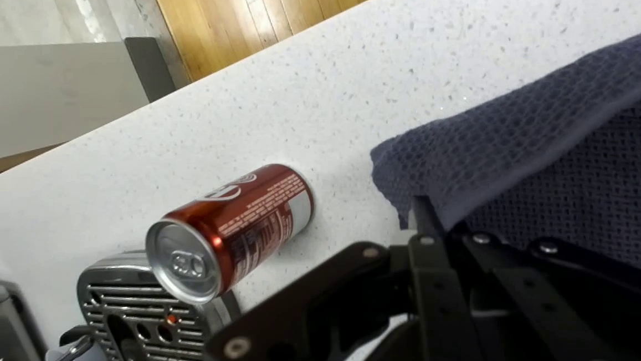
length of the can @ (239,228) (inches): 4
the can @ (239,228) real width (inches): 2
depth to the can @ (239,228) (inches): 9
